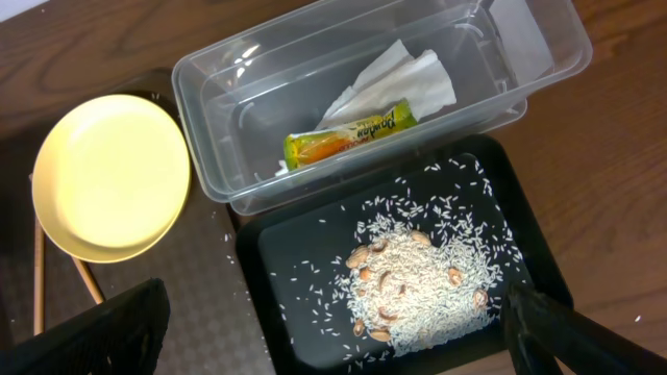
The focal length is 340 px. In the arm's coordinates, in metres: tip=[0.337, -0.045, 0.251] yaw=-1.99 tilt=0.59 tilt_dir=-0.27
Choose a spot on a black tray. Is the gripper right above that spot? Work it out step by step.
Black tray: pixel (286, 239)
Going straight down, the gripper lands at: (357, 259)
Error right in the image ~ -0.075 m
Error up in the image ~ 0.020 m
Image right, in the arm's axes = (cos(yaw), sin(yaw)) = (cos(-1.99), sin(-1.99)) = (-0.407, -0.913)
Image up, in the arm's axes = (-sin(yaw), cos(yaw)) = (0.913, -0.407)
Move = error right * image right + error up * image up = -0.075 * (-0.407, -0.913) + 0.020 * (0.913, -0.407) = (0.049, 0.060) m
Goal = tip + move = (0.337, -0.045) + (0.049, 0.060) = (0.386, 0.015) m
Distance to move = sqrt(0.049**2 + 0.060**2) = 0.077 m
Lined up (within 0.02 m)? 0.077 >= 0.02, so no
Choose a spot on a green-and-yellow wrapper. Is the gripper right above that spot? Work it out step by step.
Green-and-yellow wrapper: pixel (311, 146)
Going straight down, the gripper lands at: (357, 259)
Error right in the image ~ -0.042 m
Error up in the image ~ 0.109 m
Image right, in the arm's axes = (cos(yaw), sin(yaw)) = (cos(-1.99), sin(-1.99)) = (-0.407, -0.913)
Image up, in the arm's axes = (-sin(yaw), cos(yaw)) = (0.913, -0.407)
Move = error right * image right + error up * image up = -0.042 * (-0.407, -0.913) + 0.109 * (0.913, -0.407) = (0.117, -0.006) m
Goal = tip + move = (0.337, -0.045) + (0.117, -0.006) = (0.454, -0.051) m
Distance to move = sqrt(0.117**2 + (-0.006)**2) = 0.117 m
Lined up (within 0.02 m)? 0.117 >= 0.02, so no
